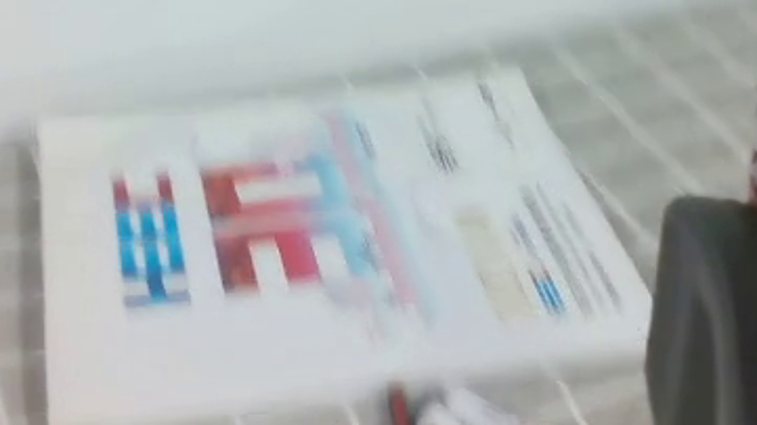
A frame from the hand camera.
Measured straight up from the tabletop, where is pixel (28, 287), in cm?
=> 0.0 centimeters.
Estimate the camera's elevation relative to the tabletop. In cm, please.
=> 45.2 centimeters.
